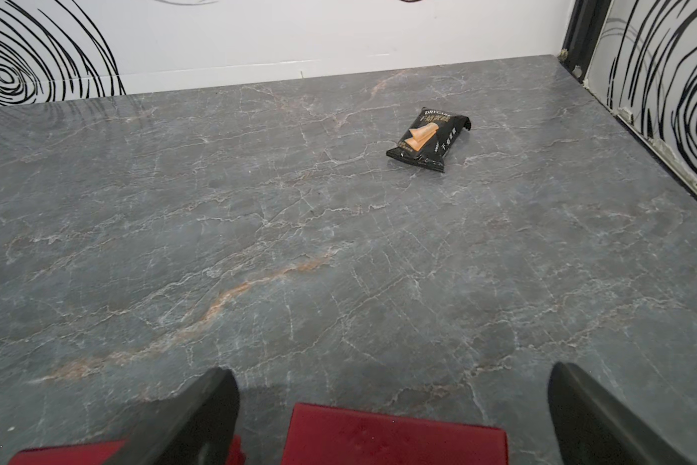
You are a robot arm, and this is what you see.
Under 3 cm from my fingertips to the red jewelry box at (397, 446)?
no
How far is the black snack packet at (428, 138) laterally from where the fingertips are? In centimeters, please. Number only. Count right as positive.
2.8
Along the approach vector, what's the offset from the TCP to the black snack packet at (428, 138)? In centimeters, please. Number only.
21.3
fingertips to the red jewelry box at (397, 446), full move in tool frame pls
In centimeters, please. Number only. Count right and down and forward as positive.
0.1, 4.8, 0.9
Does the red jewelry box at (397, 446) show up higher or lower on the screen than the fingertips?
lower
